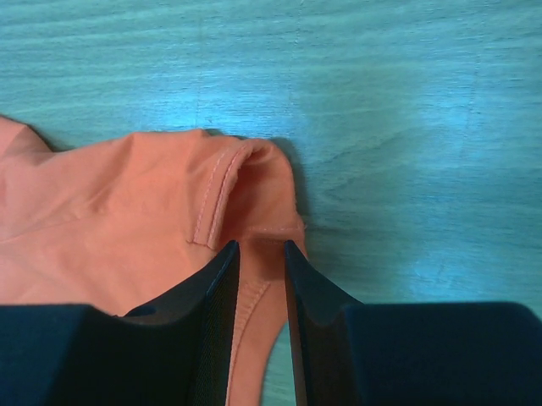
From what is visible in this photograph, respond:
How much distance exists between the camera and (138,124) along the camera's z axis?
17.6 cm

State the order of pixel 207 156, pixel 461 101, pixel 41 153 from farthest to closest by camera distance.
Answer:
pixel 41 153 → pixel 207 156 → pixel 461 101

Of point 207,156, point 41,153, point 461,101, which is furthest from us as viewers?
point 41,153

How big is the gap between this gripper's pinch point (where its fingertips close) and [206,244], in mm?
27

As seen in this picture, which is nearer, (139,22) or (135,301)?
(139,22)

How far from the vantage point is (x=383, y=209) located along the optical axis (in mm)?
149

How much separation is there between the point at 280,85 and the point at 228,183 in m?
0.050

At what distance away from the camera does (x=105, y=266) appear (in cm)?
19.1

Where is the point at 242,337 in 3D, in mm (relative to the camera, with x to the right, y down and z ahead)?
(-16, 71, 178)

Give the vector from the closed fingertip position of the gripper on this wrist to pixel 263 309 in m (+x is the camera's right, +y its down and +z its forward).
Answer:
(0.001, 0.035, 0.024)

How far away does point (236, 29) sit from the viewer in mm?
151

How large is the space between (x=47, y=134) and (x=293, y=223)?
0.511 ft

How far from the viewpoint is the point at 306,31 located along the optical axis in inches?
5.61

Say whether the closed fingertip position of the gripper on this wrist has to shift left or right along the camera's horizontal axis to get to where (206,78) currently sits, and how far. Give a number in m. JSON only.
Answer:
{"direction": "left", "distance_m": 0.027}

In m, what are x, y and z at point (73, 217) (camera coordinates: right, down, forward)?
(-0.111, 0.007, 0.185)

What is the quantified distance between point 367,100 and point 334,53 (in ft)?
0.079

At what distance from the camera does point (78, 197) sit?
0.178 metres

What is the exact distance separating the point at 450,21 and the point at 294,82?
0.211ft

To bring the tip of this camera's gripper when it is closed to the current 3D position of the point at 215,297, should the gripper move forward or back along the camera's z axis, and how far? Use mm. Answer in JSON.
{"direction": "back", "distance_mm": 57}

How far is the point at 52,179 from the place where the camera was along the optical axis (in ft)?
0.574

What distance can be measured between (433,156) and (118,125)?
157 mm

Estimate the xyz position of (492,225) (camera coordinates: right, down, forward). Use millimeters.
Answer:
(91, 8, 138)

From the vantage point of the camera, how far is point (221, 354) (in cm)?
10.2

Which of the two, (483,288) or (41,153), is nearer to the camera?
(483,288)

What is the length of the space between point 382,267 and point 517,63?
9.7 centimetres

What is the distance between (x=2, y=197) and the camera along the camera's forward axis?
18.4 cm
